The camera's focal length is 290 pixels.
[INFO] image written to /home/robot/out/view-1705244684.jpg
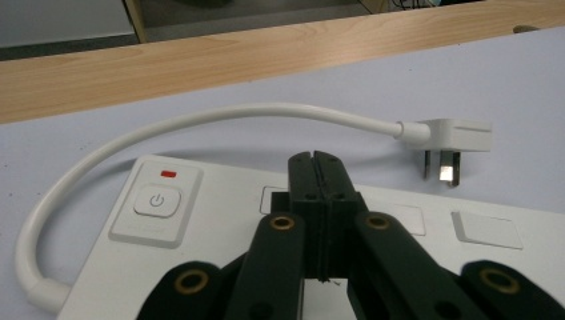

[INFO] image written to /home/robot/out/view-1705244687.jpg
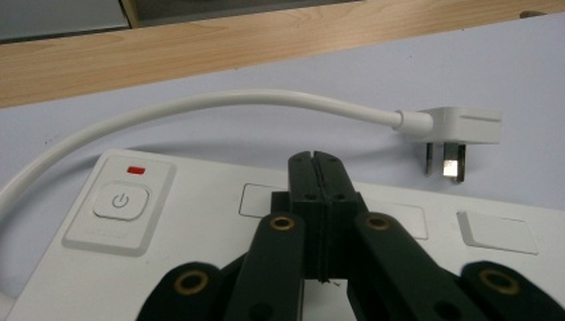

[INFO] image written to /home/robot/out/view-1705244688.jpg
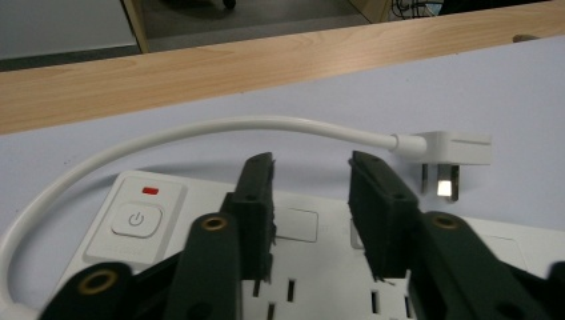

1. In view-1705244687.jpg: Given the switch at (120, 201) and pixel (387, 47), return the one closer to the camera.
the switch at (120, 201)
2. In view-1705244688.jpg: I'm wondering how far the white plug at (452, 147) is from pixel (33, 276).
0.203 metres
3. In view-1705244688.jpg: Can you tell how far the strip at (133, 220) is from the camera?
0.116 metres
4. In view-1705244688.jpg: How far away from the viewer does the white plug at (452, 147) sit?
0.144 metres
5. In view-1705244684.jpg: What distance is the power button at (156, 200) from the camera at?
0.123 metres
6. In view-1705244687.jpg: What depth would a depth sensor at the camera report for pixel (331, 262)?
0.077 metres
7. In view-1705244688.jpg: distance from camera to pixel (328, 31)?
0.312 metres
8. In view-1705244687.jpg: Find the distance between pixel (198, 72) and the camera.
0.225 metres
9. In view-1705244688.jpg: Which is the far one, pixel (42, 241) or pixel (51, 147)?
pixel (51, 147)
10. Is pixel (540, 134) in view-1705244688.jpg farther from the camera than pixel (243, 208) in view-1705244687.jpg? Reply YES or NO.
YES
